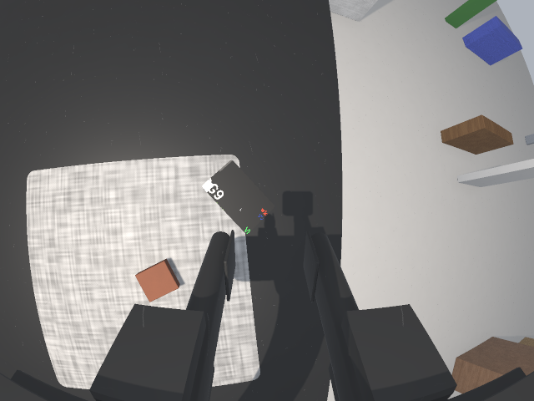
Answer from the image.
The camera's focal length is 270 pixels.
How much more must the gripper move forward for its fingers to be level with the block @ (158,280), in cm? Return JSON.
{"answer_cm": 13.9}
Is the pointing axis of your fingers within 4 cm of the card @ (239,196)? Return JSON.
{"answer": false}
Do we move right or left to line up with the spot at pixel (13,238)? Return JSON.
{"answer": "left"}
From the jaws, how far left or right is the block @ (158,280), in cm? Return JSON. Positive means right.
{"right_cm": -12.8}
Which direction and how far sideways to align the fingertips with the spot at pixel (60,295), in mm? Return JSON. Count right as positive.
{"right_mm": -279}
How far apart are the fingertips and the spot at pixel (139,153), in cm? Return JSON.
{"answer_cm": 27.8}
